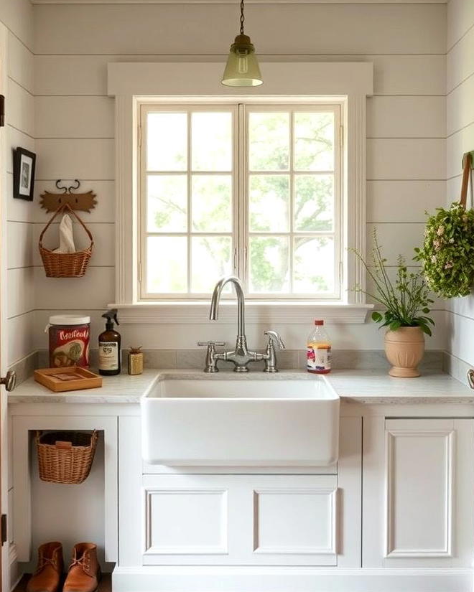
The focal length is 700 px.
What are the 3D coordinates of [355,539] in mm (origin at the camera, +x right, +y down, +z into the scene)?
(448, 927, 2645)

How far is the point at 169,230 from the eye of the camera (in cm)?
323

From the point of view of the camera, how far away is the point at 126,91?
3.07 m

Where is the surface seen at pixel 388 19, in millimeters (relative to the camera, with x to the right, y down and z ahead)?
(668, -1221, 3096)

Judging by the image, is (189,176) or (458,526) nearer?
(458,526)

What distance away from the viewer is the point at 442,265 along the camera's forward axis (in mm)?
2709

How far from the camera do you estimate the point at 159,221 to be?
3.23 meters

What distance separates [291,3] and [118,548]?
2.39 m

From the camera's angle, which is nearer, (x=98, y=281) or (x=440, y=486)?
(x=440, y=486)

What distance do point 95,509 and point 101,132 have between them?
1619 mm

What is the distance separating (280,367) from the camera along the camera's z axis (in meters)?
3.17

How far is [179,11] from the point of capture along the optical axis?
10.1 feet

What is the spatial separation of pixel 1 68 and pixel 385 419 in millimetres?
1896

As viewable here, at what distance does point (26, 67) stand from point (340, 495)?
2.20 metres

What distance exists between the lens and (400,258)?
10.3 ft

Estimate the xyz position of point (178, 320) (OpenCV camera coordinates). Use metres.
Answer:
(-0.26, 0.11, 3.15)

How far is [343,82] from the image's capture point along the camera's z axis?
3067 mm

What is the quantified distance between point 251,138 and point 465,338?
129 cm

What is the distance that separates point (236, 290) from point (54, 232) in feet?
2.83

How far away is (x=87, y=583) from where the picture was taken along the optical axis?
8.48 feet

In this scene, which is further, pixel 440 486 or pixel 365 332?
pixel 365 332
